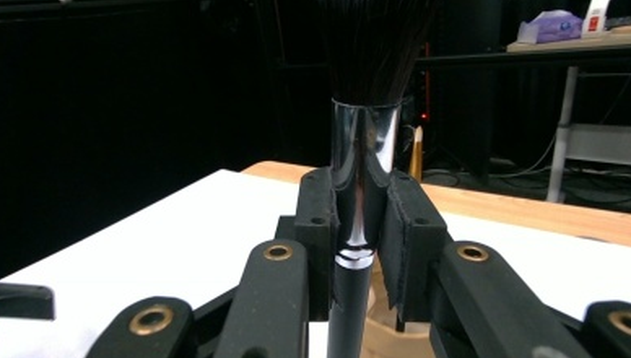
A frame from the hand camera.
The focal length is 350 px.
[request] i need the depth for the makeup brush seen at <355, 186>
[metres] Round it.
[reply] 0.09 m
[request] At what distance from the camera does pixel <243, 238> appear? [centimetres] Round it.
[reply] 42 cm
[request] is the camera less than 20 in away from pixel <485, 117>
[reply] no
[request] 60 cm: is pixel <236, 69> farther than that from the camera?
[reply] yes
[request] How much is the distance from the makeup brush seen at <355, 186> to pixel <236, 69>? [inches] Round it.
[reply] 58 in
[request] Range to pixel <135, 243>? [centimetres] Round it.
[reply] 45 cm
